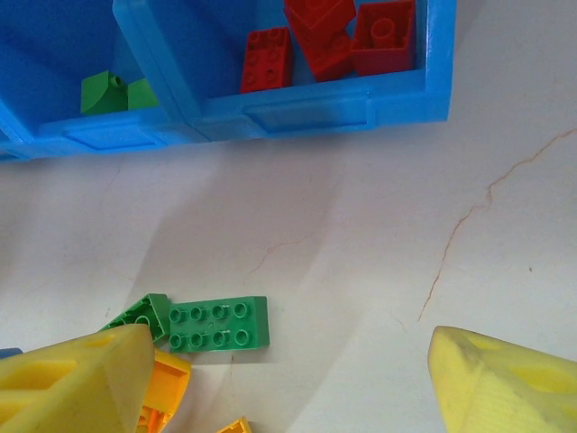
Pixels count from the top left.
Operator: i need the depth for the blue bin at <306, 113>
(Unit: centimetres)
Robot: 20.7 centimetres
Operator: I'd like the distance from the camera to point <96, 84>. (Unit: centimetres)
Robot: 29.4 centimetres
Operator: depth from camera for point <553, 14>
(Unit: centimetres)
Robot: 21.4 centimetres
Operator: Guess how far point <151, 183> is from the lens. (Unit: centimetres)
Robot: 29.4 centimetres
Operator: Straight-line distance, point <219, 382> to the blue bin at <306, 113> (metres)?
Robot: 0.183 metres
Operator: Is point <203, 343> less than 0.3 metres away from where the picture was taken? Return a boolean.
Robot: True
